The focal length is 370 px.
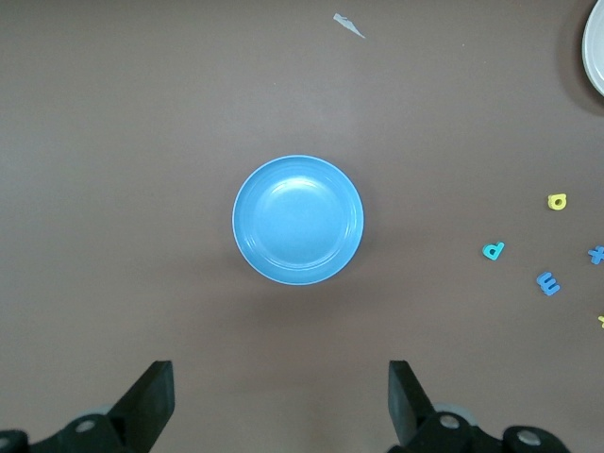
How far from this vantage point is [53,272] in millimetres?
579

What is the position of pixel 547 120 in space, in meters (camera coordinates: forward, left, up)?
(0.556, -0.373, 0.169)

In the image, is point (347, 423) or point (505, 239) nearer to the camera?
point (505, 239)

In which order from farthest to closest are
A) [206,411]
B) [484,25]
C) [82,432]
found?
[206,411], [484,25], [82,432]

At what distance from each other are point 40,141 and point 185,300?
1.068ft

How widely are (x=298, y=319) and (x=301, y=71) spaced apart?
0.385 m

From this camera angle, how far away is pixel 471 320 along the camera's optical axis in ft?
1.985

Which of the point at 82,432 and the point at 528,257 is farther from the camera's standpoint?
the point at 528,257

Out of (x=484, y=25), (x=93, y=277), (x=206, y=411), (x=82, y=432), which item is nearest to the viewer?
(x=82, y=432)

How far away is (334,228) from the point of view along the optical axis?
1.865ft

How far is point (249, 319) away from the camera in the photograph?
59.7cm

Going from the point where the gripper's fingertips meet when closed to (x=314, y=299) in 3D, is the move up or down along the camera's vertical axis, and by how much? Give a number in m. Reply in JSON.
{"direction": "down", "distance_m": 0.050}

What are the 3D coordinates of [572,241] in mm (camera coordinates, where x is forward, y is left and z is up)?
(588, -434, -17)

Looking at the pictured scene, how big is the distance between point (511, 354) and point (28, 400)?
82.0 centimetres

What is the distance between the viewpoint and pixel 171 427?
62.7cm

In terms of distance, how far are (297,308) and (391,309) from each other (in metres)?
0.153

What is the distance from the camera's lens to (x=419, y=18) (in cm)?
52.9

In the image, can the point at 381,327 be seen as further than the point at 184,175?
Yes

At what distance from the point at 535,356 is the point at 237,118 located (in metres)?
0.629

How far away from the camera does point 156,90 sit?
0.538m

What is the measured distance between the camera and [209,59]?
533mm

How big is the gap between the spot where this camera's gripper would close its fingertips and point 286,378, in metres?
0.489

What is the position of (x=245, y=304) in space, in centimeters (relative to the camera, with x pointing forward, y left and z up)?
(59.3, 9.6, -11.9)

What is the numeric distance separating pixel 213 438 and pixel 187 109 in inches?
21.59

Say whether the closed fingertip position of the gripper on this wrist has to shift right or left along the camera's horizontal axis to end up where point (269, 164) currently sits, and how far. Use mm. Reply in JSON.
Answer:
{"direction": "left", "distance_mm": 41}

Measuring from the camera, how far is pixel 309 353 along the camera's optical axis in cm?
60.9

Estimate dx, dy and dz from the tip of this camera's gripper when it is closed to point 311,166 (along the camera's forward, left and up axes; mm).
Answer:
(383, -21, 158)
